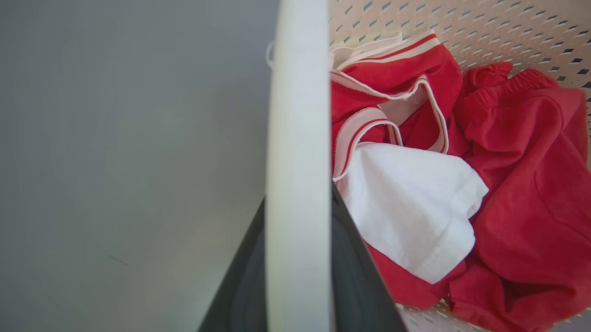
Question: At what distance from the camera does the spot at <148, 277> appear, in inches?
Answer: Depth: 7.1 in.

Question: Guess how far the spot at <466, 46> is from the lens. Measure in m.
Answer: 0.152 m, roughly.

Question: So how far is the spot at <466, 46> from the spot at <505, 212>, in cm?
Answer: Close to 11.6 cm.

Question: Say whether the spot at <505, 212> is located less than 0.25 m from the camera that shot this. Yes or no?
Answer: yes

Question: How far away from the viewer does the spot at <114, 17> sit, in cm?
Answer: Roughly 17.7 cm from the viewpoint.

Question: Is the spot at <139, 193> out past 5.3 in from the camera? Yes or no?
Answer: yes

